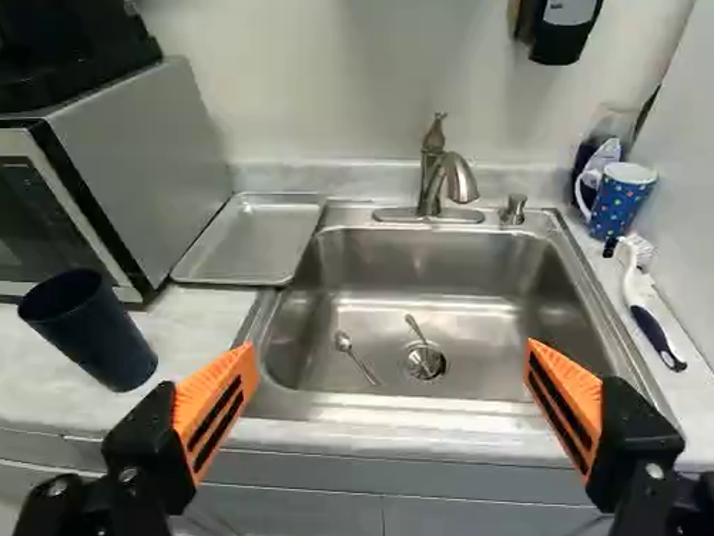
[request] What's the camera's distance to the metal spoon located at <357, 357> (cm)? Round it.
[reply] 77
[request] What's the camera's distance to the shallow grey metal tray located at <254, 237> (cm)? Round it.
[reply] 77
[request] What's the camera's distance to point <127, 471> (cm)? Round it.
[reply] 11
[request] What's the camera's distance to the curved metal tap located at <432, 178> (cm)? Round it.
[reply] 68
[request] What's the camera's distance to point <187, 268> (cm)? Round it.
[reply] 69
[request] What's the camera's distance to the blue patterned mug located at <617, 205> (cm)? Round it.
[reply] 62
